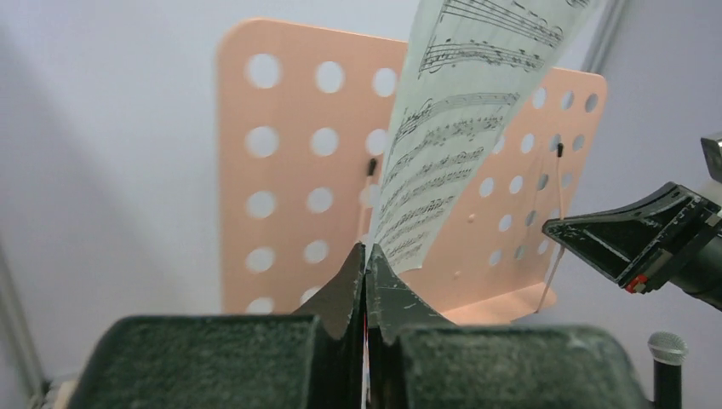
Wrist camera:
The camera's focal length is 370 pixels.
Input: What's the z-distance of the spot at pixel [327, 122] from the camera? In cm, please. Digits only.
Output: 24.3
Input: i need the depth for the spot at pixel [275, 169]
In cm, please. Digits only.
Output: 23.7
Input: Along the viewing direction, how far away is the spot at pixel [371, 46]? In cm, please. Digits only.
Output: 23.9
